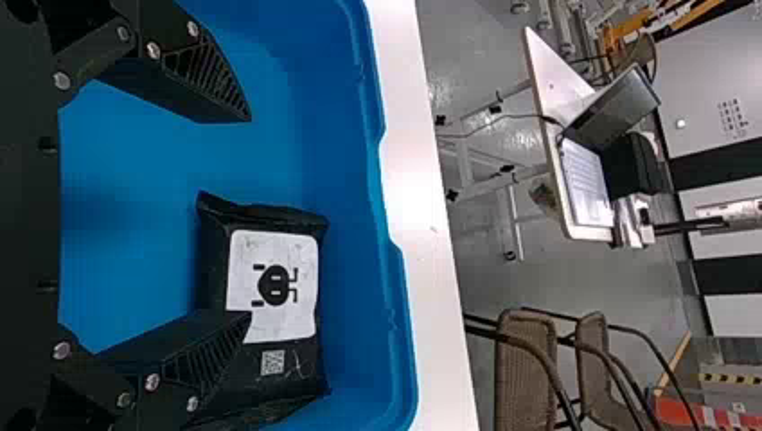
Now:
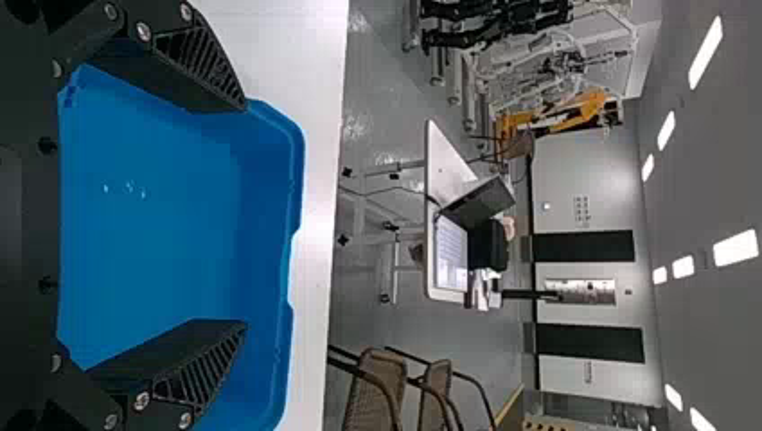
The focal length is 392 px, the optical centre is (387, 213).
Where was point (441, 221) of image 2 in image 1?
[566, 144]
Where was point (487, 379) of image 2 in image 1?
[649, 330]
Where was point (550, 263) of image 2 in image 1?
[699, 188]
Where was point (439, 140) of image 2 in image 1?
[542, 49]
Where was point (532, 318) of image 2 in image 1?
[687, 255]
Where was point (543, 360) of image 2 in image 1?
[711, 301]
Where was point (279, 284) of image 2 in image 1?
[373, 216]
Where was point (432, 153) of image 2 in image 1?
[537, 66]
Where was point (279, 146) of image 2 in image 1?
[332, 24]
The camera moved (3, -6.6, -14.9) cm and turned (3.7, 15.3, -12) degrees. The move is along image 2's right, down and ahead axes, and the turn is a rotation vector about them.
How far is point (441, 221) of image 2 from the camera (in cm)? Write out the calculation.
In image 1: (566, 144)
Lens distortion: small
With the camera's turn undone = (566, 144) rotated by (-3.7, -15.3, 12) degrees = (457, 199)
Shift in y = 199 - 221 = -22 px
Pixels from centre = 199 - 213 = -14 px
Depth = (focal length × move down - pixels from centre × move ahead) / shift = (392 × (-6.6) - (-14) × (-14.9)) / (-22) = (-2587.2 - 208.6) / (-22) = -2795.8 / (-22) = 127.1 cm
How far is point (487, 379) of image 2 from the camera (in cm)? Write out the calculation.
In image 1: (649, 330)
Lens distortion: small
With the camera's turn undone = (649, 330) rotated by (-3.7, -15.3, 12) degrees = (494, 380)
Shift in x = 494 - 487 = 7 px, too small to triangulate
Estimated depth ≈ 498.8 cm
